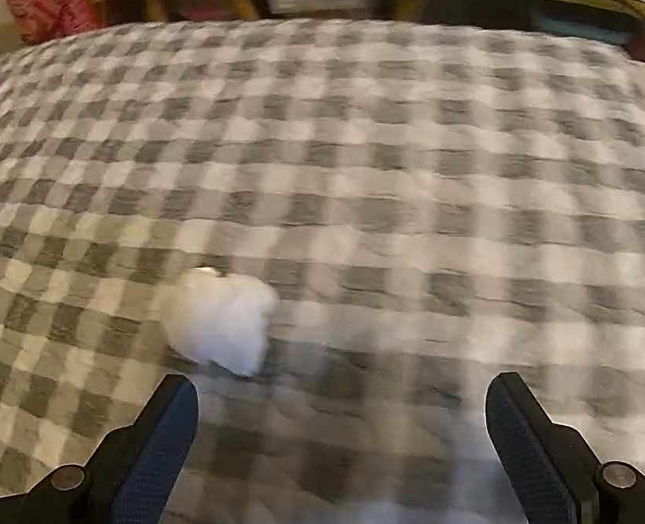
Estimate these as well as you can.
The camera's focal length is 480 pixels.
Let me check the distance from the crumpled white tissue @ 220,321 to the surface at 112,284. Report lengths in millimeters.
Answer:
68 millimeters.
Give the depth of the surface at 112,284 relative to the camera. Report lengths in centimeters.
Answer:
19.0 centimeters.
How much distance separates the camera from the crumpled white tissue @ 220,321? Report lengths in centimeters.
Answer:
15.3 centimeters.
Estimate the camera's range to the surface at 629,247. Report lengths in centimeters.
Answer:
16.3 centimeters.
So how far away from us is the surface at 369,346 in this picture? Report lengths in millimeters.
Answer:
159 millimeters.
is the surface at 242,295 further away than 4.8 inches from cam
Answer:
Yes.
